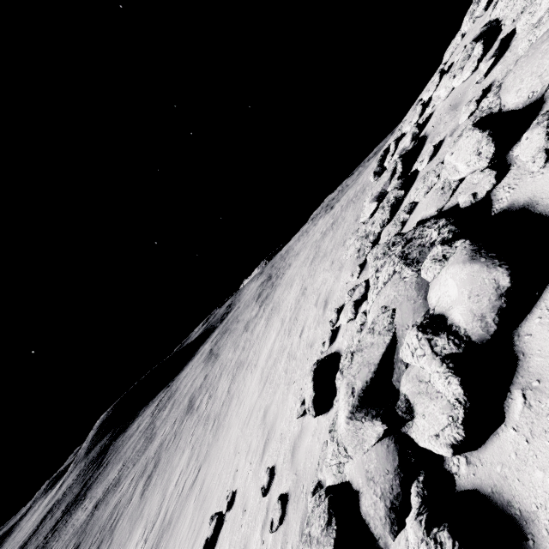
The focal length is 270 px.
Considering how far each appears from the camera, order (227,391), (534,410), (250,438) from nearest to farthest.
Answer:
(534,410)
(250,438)
(227,391)

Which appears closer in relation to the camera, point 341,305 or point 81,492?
point 341,305

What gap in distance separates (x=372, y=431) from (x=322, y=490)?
913 mm

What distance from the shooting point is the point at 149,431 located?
45.2 metres

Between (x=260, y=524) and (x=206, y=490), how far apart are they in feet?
29.7

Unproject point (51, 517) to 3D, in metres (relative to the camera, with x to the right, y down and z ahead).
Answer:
(-44.88, 48.84, 55.12)

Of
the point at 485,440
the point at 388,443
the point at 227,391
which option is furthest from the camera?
the point at 227,391

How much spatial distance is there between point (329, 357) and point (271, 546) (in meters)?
3.22

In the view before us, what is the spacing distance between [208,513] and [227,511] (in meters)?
2.92

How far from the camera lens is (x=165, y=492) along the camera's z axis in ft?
67.7

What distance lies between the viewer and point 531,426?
1.64m

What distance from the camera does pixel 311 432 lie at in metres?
4.88

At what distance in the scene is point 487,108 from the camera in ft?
12.0

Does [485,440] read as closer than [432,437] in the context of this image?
Yes

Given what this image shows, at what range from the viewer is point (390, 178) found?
759 centimetres

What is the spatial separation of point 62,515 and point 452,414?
77.0 metres

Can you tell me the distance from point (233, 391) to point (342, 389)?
18010mm

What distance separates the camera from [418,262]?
3295 millimetres

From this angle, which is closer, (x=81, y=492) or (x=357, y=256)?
(x=357, y=256)

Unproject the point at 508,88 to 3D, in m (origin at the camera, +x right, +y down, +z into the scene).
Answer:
(2.90, -2.31, 3.41)

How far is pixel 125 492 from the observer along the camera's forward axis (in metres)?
32.3

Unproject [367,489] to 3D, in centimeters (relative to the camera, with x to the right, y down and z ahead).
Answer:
(81, 187, 239)

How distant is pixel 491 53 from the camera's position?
198 inches
